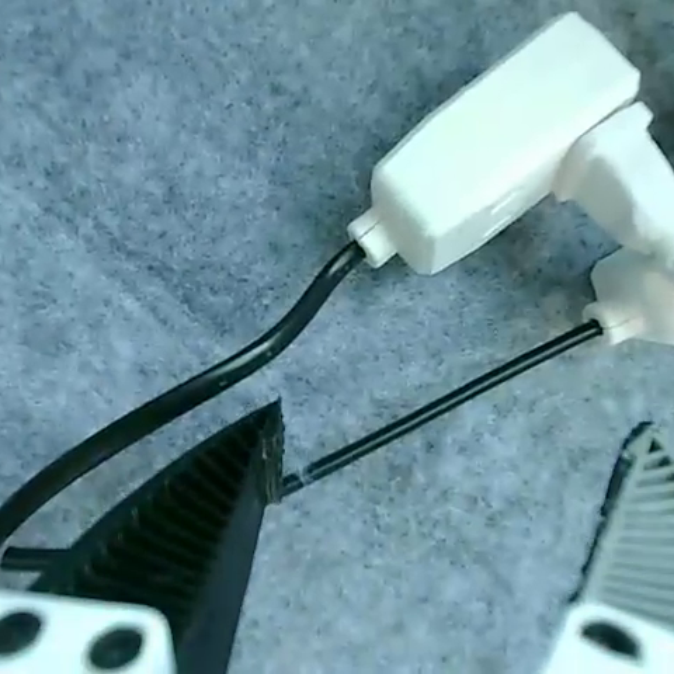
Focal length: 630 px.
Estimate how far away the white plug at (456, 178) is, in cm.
11.2
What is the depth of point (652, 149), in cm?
11.2
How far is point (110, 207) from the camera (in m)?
0.133
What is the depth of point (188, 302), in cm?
13.7
